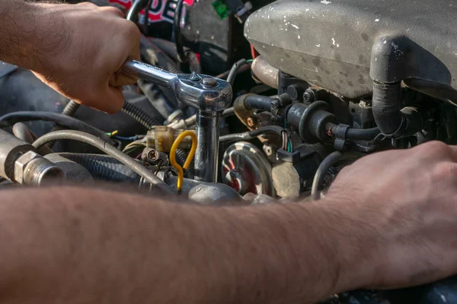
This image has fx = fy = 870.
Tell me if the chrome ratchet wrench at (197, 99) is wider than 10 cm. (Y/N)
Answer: N
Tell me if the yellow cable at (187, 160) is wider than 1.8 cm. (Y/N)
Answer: Y
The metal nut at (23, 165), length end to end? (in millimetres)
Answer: 44
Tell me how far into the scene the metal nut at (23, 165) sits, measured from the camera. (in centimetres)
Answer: 112.1
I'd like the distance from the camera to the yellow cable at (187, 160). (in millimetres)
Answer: 1136
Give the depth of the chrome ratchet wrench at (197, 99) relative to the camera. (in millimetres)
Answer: 1089
